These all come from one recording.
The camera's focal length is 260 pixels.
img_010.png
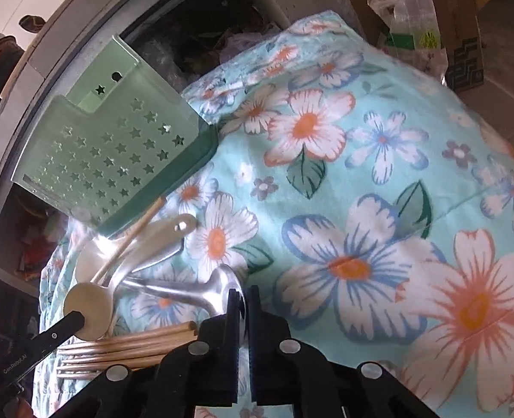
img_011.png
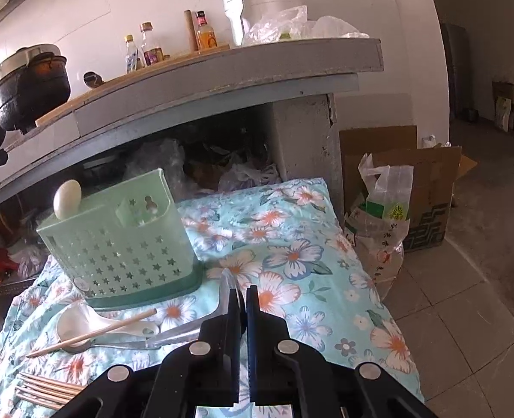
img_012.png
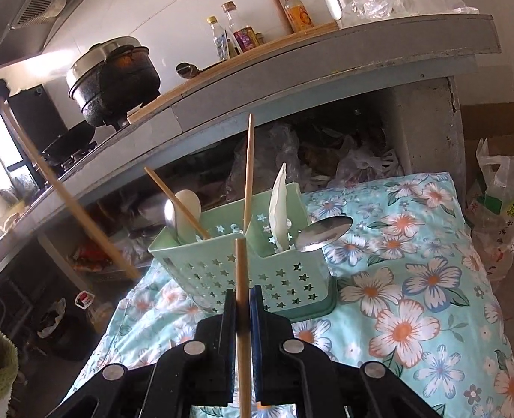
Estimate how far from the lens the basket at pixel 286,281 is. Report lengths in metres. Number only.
0.26
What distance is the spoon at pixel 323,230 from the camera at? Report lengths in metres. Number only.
0.19
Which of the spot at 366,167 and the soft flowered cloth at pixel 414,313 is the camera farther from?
spot at 366,167
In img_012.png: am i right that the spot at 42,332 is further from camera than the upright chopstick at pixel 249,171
yes
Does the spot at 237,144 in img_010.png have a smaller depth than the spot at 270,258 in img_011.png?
yes
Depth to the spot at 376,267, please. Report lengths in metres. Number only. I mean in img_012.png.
0.29
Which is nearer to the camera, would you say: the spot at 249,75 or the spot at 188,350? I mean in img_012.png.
spot at 188,350
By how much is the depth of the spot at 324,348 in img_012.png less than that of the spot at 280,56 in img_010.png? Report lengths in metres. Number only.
0.06
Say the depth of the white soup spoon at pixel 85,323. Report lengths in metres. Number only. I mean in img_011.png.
0.27
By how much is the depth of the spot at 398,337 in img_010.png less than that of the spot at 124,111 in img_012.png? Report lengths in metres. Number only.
0.58
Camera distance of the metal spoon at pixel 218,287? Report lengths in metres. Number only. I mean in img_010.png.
0.15
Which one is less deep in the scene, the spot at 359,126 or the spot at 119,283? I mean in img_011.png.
spot at 119,283
